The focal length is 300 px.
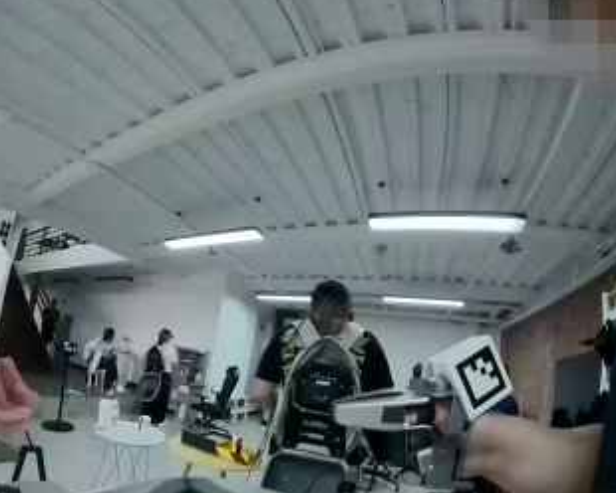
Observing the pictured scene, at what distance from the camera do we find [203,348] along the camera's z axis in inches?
176.89

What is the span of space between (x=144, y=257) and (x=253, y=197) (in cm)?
241.6

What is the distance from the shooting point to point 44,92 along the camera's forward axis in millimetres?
1554

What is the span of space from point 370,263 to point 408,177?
2125 millimetres

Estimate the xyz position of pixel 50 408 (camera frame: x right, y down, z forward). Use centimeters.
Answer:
(-328.4, 204.4, 253.6)

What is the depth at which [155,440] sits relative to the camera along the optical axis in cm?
139.5

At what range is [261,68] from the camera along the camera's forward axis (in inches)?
69.93

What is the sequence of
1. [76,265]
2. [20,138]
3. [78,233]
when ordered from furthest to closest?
[76,265] > [78,233] > [20,138]

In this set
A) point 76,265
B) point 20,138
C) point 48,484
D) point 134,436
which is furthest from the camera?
point 76,265

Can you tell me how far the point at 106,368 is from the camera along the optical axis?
12.206 feet

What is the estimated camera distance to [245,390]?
5.123 metres

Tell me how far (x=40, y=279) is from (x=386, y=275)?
6822mm

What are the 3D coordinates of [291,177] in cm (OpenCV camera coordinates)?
(-13.4, -61.0, 283.1)

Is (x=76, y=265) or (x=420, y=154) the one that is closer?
(x=420, y=154)

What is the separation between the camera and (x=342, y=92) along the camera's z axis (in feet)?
6.470

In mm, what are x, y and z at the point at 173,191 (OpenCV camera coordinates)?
(-1328, -624, 2977)

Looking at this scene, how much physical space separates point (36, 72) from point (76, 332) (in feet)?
16.657

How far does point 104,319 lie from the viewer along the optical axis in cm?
462.2

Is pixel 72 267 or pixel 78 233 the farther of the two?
pixel 72 267

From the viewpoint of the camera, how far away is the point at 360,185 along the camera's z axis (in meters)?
2.887

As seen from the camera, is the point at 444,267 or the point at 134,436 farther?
the point at 444,267

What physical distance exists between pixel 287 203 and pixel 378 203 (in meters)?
0.886

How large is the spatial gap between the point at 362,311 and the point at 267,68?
189.54 inches
